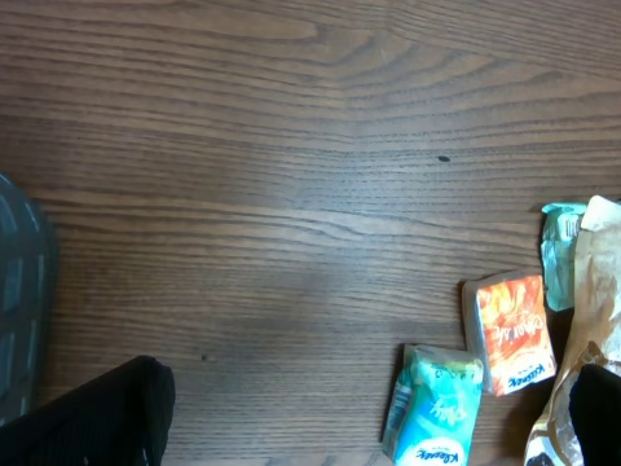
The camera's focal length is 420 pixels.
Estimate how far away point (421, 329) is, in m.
0.291
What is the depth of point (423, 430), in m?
0.256
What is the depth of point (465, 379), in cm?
26.1
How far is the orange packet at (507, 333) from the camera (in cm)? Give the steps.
Actual size ≈ 7.7 cm
Edges: (498, 274), (516, 389)
Size in the image = √((516 - 498)² + (389 - 274)²) = 116 px
Distance from the camera = focal length · actual size / size in the image = 420 · 7.7 / 116 = 27.9 cm
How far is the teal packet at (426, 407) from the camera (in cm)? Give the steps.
Actual size ≈ 5.4 cm
Edges: (392, 400), (476, 418)
Size in the image = √((476 - 392)² + (418 - 400)²) = 86 px
Distance from the camera = focal length · actual size / size in the image = 420 · 5.4 / 86 = 26.4 cm
